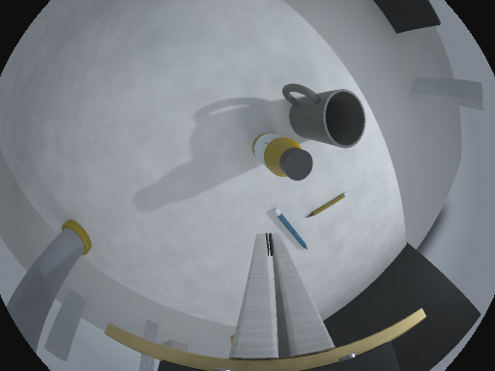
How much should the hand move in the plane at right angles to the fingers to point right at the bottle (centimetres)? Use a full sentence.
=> The horizontal and vertical correction to target the bottle is 1.7 cm to the right and 3.2 cm up.
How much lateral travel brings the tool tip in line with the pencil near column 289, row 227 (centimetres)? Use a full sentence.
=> Compared with the fingertips, the pencil near column 289, row 227 sits off to the side by 6.1 cm to the right.
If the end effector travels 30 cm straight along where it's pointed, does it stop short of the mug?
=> no
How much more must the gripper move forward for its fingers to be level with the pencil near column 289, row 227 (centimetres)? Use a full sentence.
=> For the fingertips to be even with the pencil near column 289, row 227, the arm must advance 16.2 cm.
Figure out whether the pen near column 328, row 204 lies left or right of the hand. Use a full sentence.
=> With respect to the fingers, the pen near column 328, row 204 is located on the right.
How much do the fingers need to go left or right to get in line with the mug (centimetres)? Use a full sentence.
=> Measured left/right from the fingertips, the mug sits 11.9 cm to the right.
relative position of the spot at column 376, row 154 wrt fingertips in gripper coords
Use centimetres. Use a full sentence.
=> My fingers reach the spot at column 376, row 154 once I move 27.0 cm to the right, 1.3 cm up and 22.4 cm forward.
